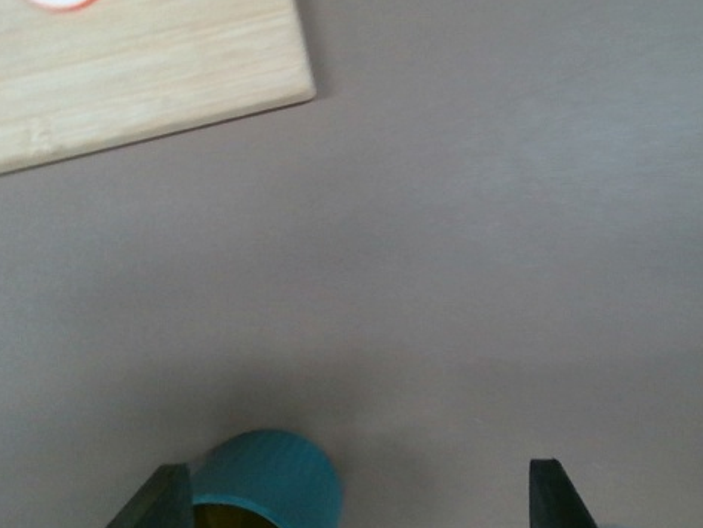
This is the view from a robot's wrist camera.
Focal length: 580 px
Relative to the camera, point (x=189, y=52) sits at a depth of 296 millimetres.
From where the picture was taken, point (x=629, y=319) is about 292 millimetres away.
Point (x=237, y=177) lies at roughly 311 millimetres from the camera.
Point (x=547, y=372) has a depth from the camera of 296 millimetres.
